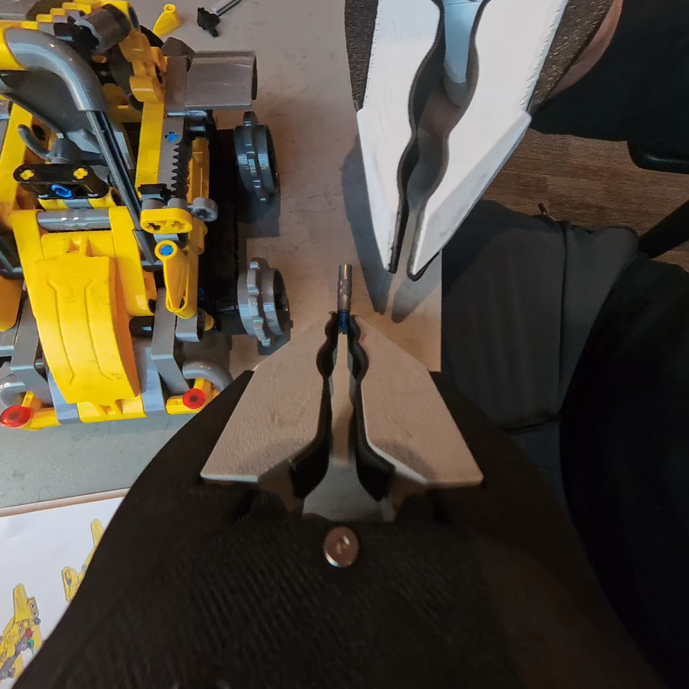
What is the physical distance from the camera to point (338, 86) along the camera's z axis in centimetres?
19.3

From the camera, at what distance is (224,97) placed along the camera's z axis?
107 mm

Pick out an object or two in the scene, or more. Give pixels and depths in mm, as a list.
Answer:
- small grey pin (344, 286): 147 mm

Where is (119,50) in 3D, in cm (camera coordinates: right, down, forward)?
(-8.3, -10.9, 10.7)

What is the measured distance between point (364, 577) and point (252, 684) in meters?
0.02

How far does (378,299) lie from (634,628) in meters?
0.28

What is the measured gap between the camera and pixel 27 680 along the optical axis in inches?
1.56

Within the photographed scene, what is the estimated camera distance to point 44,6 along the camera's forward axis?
0.08 m

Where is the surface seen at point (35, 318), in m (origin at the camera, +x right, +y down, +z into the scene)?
(-0.105, -0.009, 0.098)

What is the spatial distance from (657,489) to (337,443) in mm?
196

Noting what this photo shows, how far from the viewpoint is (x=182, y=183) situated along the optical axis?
0.365ft

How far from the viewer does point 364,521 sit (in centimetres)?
13.3

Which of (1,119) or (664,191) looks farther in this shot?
(664,191)

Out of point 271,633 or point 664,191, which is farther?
point 664,191

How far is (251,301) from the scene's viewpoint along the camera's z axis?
4.49 inches

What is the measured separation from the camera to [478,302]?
0.875 feet

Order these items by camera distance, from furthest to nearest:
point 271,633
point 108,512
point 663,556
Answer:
1. point 663,556
2. point 108,512
3. point 271,633

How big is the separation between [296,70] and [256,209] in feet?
0.36
